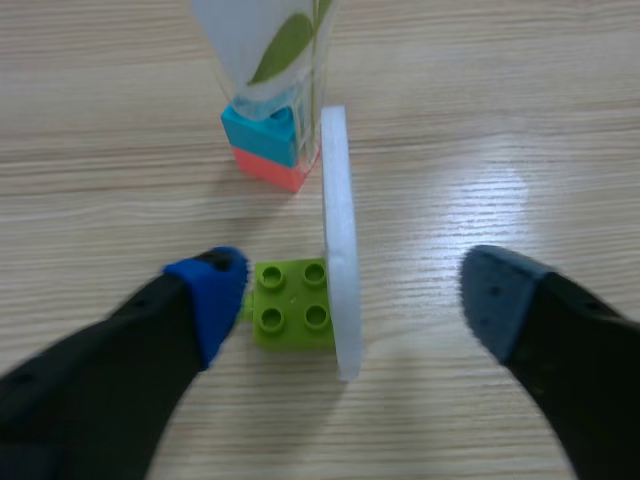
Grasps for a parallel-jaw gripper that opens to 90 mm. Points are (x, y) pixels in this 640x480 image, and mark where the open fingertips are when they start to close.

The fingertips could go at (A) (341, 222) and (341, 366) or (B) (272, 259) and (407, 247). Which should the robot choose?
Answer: B

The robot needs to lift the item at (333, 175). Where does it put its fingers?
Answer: [[288, 270], [393, 265]]

